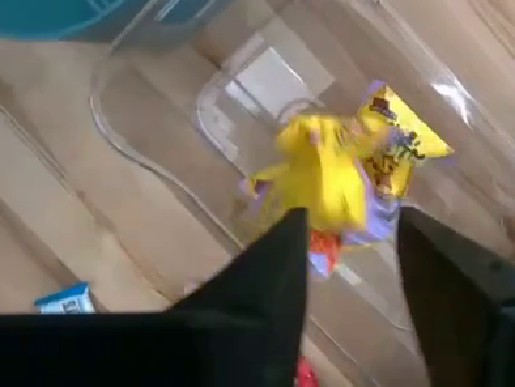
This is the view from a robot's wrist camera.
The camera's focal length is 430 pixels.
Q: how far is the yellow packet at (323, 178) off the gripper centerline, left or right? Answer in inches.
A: Left by 0.3 inches.
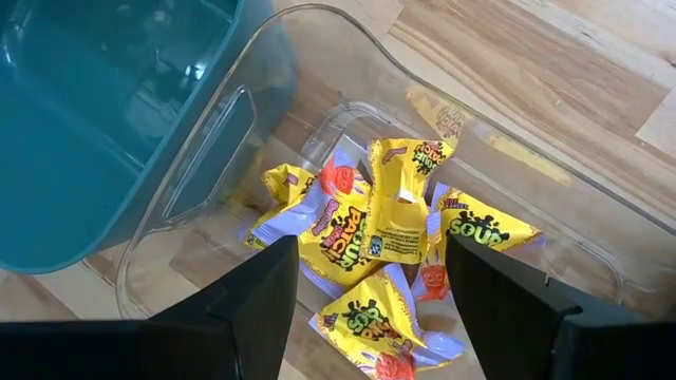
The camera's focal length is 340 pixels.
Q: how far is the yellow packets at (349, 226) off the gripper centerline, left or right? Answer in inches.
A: Left by 0.3 inches.
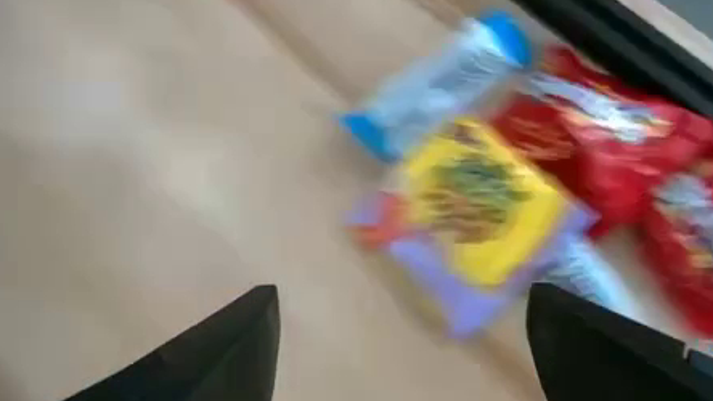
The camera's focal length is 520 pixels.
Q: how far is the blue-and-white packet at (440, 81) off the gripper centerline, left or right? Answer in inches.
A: Right by 1.0 inches.
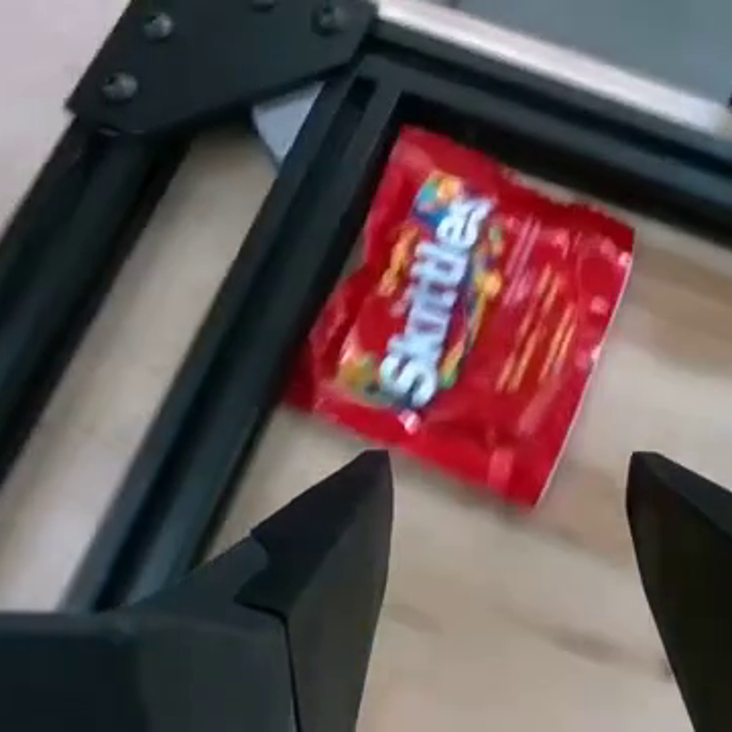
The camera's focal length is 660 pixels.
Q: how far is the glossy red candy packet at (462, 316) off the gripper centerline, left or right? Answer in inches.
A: Left by 0.4 inches.
